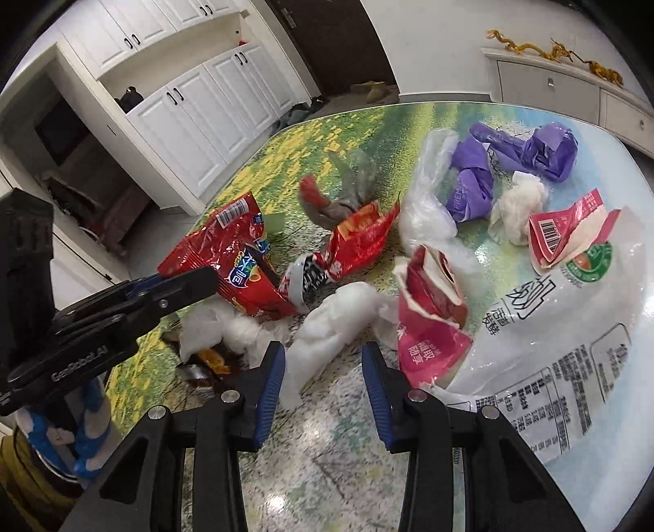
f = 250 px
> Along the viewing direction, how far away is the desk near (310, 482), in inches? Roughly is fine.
4
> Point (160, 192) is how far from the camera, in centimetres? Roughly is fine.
158
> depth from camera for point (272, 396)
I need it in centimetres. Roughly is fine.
8
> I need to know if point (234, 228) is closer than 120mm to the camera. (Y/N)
N
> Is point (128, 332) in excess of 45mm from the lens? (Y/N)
Y
